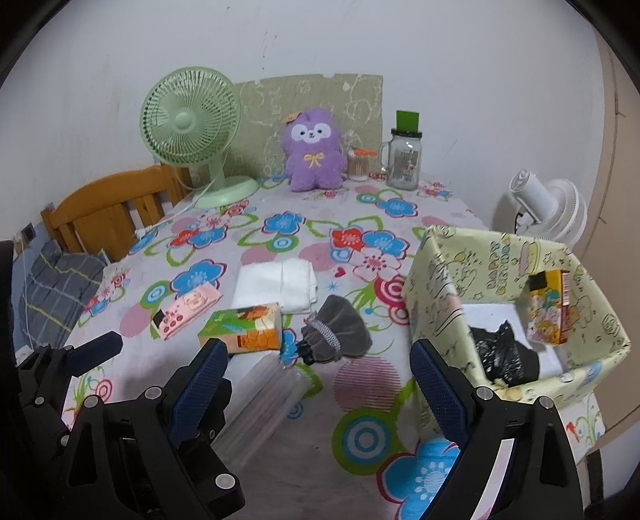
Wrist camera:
Prompt: Numbering them 1 and 2 from the right in this photo, which gets number 1, the green desk fan or the purple plush? Return JSON.
Response: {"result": "the purple plush"}

Prompt: If objects are stored in an array ordered by image column, with index 0 at the left, which gets index 0: the green desk fan or the purple plush? Return JSON.
Response: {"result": "the green desk fan"}

Prompt: What sign is the black bag at (502, 354)'s horizontal offset from centre if rightward counts as positive, positive or negative? Return JSON.
Response: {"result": "positive"}

Prompt: Would the gripper need to open less wide for the pink pack at (185, 310) than for the purple plush? Return JSON.
Response: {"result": "yes"}

Prompt: Advising a photographer using on-camera flash on two matching objects: which risks being underexposed, the purple plush or the grey drawstring pouch? Return JSON.
Response: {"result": "the purple plush"}

Prompt: If the gripper is at the image centre, which way, right or left, must it move in the image to get away from the yellow patterned box at (440, 280)? Return JSON.
Response: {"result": "left"}

